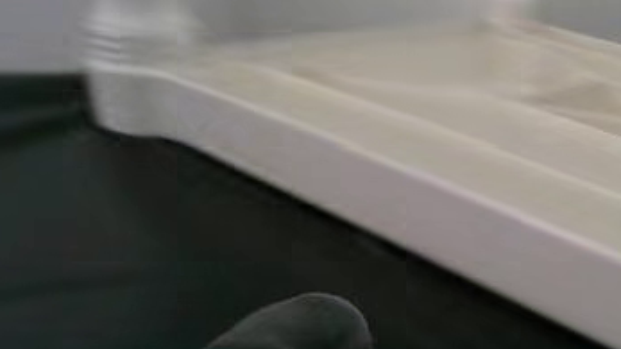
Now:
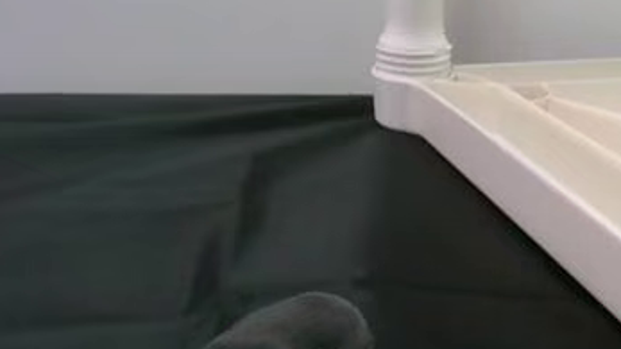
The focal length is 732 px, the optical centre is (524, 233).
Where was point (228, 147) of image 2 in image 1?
out of view
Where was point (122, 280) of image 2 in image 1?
out of view
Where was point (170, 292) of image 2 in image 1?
out of view
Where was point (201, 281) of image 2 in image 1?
out of view
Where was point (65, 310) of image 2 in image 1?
out of view
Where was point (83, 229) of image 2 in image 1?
out of view
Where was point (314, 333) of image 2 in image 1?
on the gripper
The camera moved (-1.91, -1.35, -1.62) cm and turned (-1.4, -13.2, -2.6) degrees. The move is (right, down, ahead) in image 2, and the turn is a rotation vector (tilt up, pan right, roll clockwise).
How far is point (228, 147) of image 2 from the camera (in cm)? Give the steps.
Match in image 1: out of view, so can't triangulate
Estimated depth: about 39.8 cm
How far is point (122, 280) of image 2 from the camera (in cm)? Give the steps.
Match in image 1: out of view, so can't triangulate
Estimated depth: about 27.2 cm
